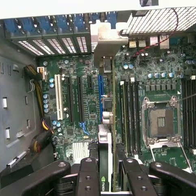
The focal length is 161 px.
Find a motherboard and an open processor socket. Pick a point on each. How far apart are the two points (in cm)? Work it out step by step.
Motherboard: pixel (72, 106), depth ~ 31.3 cm
Open processor socket: pixel (161, 120), depth ~ 31.8 cm
Offset across the image ~ 17.8 cm
Depth offset = 31.8 - 31.3 = 0.5 cm
Distance = sqrt(offset across the image**2 + depth offset**2) = sqrt(17.8**2 + 0.5**2) = 17.8 cm
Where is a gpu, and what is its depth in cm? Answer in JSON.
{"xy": [104, 140], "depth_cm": 13.8}
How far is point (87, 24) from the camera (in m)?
0.203
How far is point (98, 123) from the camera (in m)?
0.316
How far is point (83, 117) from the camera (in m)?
0.312
